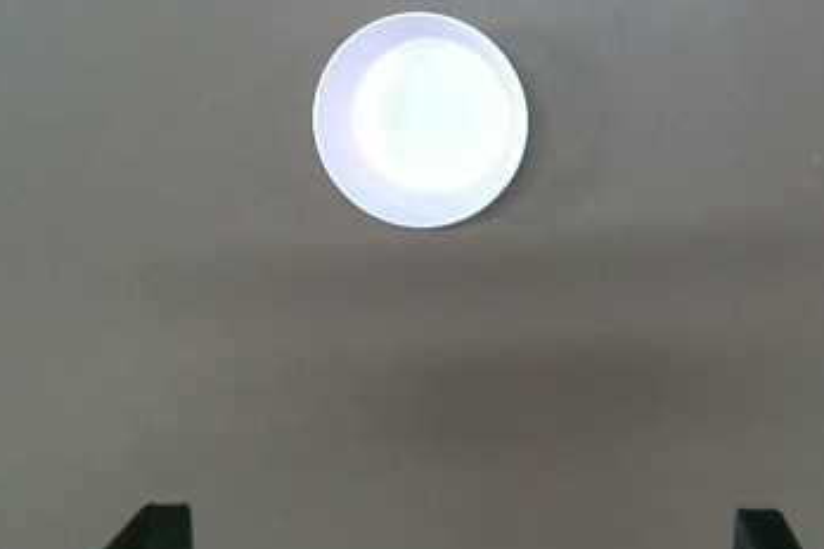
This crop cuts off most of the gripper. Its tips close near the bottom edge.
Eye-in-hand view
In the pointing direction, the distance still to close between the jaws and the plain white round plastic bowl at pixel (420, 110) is 15.4 in.
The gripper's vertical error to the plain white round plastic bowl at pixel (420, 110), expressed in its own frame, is 2.7 in up.
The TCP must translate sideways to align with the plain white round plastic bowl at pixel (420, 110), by 2.1 in left.
